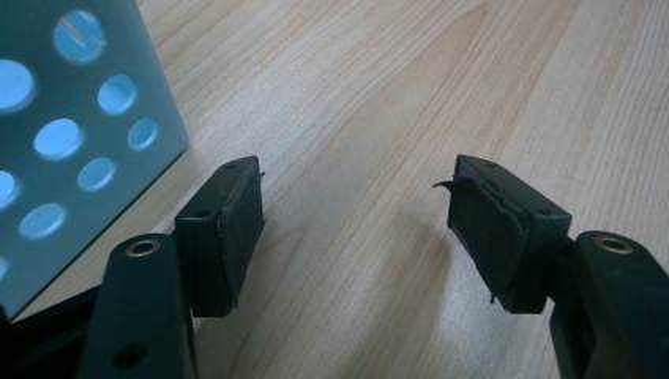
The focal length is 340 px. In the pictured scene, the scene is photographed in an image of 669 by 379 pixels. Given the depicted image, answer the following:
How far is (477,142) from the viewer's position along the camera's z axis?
128 millimetres

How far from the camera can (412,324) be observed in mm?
97

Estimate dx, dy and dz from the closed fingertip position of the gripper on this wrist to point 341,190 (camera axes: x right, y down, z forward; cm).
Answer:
(-0.2, 0.5, 0.7)

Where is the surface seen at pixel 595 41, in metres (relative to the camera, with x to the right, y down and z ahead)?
(0.124, -0.070, 0.161)

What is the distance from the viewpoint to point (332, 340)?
9.4 cm

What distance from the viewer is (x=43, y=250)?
8.5 centimetres

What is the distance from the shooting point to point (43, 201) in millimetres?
77

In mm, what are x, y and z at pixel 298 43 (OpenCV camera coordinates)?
(-15, -61, 143)

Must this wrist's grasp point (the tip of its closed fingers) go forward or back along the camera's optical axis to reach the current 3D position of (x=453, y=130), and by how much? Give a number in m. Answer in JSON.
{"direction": "forward", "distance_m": 0.022}

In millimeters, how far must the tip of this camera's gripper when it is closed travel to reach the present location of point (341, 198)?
10

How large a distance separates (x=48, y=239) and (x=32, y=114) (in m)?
0.037

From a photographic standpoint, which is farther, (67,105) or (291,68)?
(291,68)

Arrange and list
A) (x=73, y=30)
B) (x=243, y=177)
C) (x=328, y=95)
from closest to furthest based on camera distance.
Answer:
(x=73, y=30)
(x=243, y=177)
(x=328, y=95)

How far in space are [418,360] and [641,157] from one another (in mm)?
120

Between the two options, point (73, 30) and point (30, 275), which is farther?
point (30, 275)

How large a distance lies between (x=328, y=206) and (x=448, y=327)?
0.166 feet

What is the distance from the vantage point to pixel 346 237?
0.107m

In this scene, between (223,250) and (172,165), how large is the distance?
2.31 inches

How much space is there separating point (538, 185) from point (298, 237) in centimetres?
8.7

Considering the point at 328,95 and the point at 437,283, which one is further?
the point at 328,95

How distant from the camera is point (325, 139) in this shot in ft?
0.403

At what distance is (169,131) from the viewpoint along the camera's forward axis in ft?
0.335

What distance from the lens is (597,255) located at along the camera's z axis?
63 mm

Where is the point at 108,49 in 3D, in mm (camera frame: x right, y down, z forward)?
(-47, -29, 70)

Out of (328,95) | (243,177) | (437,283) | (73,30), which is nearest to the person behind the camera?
(73,30)

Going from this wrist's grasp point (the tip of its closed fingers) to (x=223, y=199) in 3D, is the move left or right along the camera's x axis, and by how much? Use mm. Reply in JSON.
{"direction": "left", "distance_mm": 28}

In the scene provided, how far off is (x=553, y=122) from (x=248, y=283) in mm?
130
